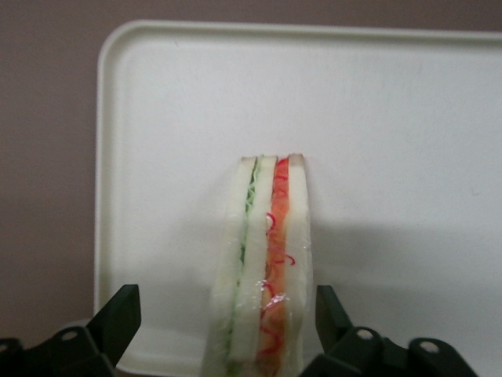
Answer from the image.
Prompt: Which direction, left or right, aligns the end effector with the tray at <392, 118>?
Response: right

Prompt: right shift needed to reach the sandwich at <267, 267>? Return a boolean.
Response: true

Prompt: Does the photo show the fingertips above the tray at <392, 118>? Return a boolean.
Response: false

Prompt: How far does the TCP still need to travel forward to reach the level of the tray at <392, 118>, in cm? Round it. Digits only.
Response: 7

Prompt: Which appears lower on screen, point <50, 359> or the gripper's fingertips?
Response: point <50, 359>

